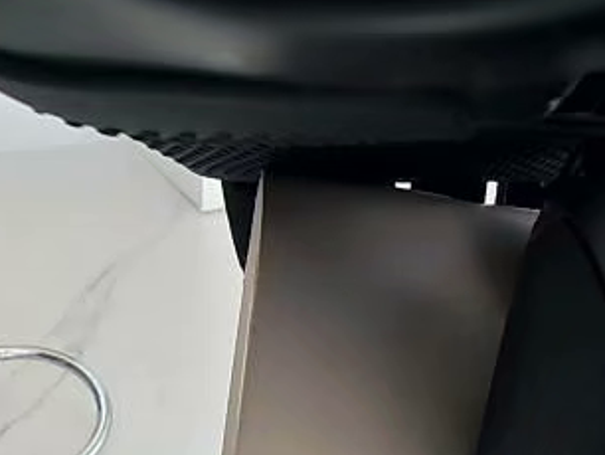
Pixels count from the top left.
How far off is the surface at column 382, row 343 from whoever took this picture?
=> 84 millimetres
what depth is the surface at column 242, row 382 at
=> 87 millimetres
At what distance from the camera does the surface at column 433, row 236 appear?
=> 84 millimetres
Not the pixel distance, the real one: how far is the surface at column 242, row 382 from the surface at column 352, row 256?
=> 24 millimetres
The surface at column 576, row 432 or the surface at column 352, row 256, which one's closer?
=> the surface at column 576, row 432
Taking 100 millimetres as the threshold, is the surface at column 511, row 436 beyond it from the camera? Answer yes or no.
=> no
